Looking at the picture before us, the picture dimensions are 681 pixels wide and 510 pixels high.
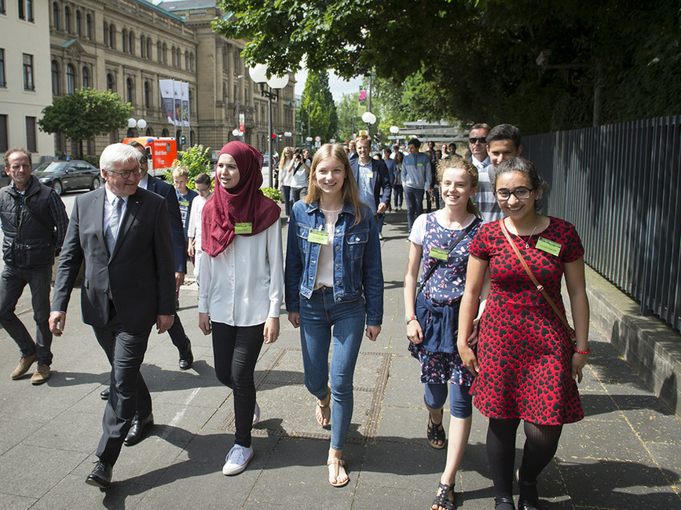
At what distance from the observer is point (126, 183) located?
3494 millimetres

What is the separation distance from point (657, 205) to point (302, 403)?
11.4ft

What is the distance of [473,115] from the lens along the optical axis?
21535 millimetres

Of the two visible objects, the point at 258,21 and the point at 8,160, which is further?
the point at 258,21

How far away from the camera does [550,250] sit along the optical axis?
9.13 feet

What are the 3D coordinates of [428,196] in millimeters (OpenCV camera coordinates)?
(2105, -1402, 15007)

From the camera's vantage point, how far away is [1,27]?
37.5 metres

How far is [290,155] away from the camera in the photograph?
13796mm

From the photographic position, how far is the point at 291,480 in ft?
11.2

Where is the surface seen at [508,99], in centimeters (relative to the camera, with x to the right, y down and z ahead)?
(439, -407, 1642)

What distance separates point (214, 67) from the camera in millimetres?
78169

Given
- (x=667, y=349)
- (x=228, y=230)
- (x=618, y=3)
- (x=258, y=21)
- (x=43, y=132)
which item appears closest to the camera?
(x=228, y=230)

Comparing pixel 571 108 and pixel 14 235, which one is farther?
pixel 571 108

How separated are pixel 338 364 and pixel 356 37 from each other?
381 inches

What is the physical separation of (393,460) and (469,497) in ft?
1.79

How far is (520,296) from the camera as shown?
2.86 meters

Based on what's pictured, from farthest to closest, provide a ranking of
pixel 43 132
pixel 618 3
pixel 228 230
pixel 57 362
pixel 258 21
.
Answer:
1. pixel 43 132
2. pixel 258 21
3. pixel 618 3
4. pixel 57 362
5. pixel 228 230

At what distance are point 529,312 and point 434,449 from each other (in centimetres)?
133

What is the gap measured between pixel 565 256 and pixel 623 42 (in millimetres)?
7197

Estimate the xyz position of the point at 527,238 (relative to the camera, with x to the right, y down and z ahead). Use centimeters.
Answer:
(85, -8, 287)

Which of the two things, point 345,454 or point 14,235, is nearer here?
point 345,454

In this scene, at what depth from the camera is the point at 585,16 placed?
8687 millimetres

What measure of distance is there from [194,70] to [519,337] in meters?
80.9
